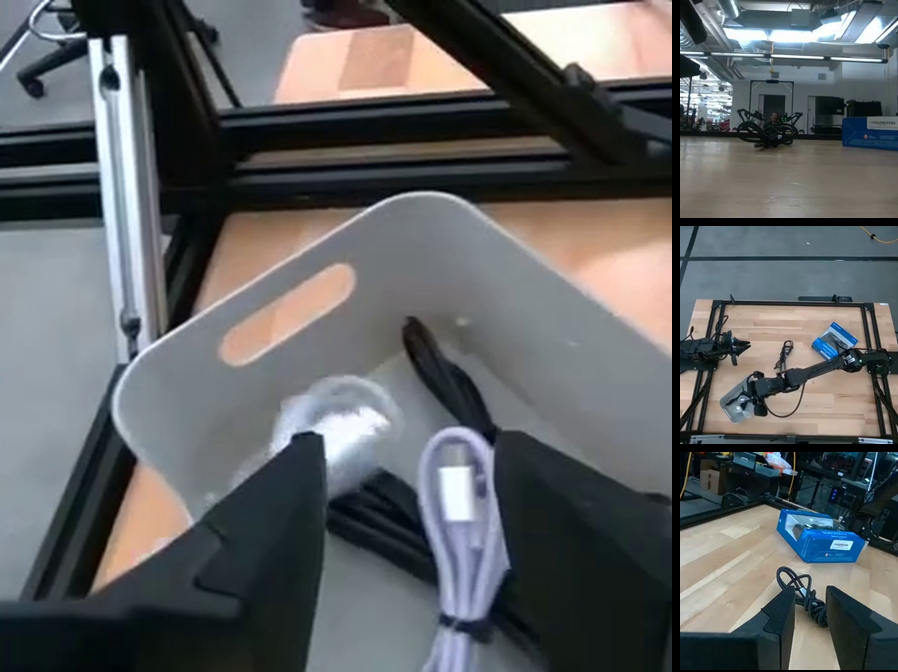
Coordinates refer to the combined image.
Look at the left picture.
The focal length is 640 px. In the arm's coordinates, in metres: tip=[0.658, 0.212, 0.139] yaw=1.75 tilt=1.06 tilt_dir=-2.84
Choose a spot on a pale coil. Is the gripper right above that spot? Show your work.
Pale coil: at (339, 420)
Going straight down, the gripper lands at: (469, 651)
Gap right in the picture ≈ -0.038 m
Gap up in the picture ≈ 0.077 m
Picture right, in the arm's axes = (cos(yaw), sin(yaw)) = (cos(1.75), sin(1.75)) = (-0.178, 0.984)
Picture up, in the arm's axes = (-sin(yaw), cos(yaw)) = (-0.984, -0.178)
Move = gap right × picture right + gap up × picture up = -0.038 × (-0.178, 0.984) + 0.077 × (-0.984, -0.178) = (-0.069, -0.051) m
Goal = tip + move = (0.658, 0.212) + (-0.069, -0.051) = (0.589, 0.161) m
Distance to move = √((-0.069)² + (-0.051)²) = 0.086 m
Lined up (within 0.02 m)? 0.086 ≥ 0.02, so no
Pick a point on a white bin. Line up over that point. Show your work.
White bin: at (598, 376)
Going straight down, the gripper lands at: (469, 651)
Gap right in the picture ≈ 0.050 m
Gap up in the picture ≈ 0.067 m
Picture right, in the arm's axes = (cos(yaw), sin(yaw)) = (cos(1.75), sin(1.75)) = (-0.178, 0.984)
Picture up, in the arm's axes = (-sin(yaw), cos(yaw)) = (-0.984, -0.178)
Move = gap right × picture right + gap up × picture up = 0.050 × (-0.178, 0.984) + 0.067 × (-0.984, -0.178) = (-0.075, 0.037) m
Goal = tip + move = (0.658, 0.212) + (-0.075, 0.037) = (0.583, 0.249) m
Distance to move = √((-0.075)² + 0.037²) = 0.084 m
Lined up before moving (within 0.02 m)? 0.084 ≥ 0.02, so no
